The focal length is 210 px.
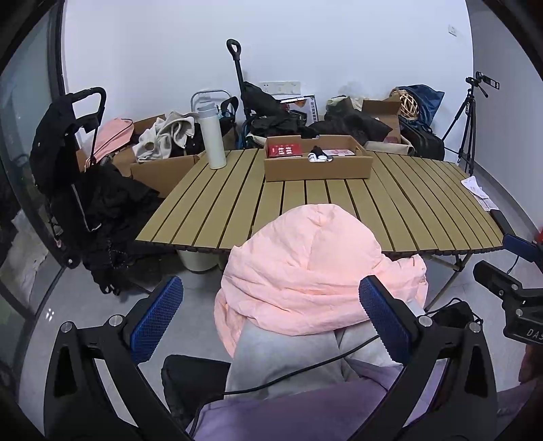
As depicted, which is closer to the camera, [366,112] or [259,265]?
[259,265]

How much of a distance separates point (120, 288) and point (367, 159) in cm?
122.3

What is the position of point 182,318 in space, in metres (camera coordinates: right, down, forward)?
(-0.379, 0.441, 0.772)

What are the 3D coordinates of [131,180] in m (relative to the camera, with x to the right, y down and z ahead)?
(-0.611, -0.157, 0.775)

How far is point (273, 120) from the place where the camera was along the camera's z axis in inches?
35.62

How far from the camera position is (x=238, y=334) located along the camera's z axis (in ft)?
0.998

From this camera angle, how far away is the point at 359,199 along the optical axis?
491 millimetres

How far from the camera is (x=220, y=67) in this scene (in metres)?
1.042

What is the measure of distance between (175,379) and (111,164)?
3.110 ft

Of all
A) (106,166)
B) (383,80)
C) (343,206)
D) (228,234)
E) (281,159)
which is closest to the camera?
(228,234)

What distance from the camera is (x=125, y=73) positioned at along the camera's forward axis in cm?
102.8

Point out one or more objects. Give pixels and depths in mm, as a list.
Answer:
- white flask (213,139): 628 mm
- slatted worktop (390,196): 499 mm
- pink padded jacket (315,268): 279 mm
- red box (284,149): 685 mm
- shallow cardboard tray (317,168): 552 mm

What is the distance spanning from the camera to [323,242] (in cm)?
29.5

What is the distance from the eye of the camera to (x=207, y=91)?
1135mm

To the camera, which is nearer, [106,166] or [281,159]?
[281,159]

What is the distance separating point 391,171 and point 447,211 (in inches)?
9.51

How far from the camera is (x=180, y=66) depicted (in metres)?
1.033

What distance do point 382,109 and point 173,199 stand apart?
3.115ft
